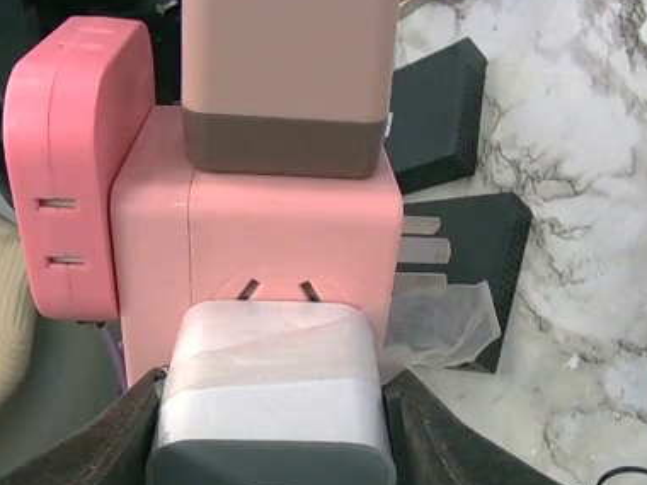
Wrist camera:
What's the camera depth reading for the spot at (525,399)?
Around 34.0 centimetres
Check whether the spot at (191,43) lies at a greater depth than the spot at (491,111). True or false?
False
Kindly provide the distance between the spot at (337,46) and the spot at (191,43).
Around 2.7 centimetres
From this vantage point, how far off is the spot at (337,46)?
Around 12.6 centimetres
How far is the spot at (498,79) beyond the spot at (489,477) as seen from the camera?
Around 38.6 centimetres
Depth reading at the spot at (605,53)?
Around 41.4 centimetres
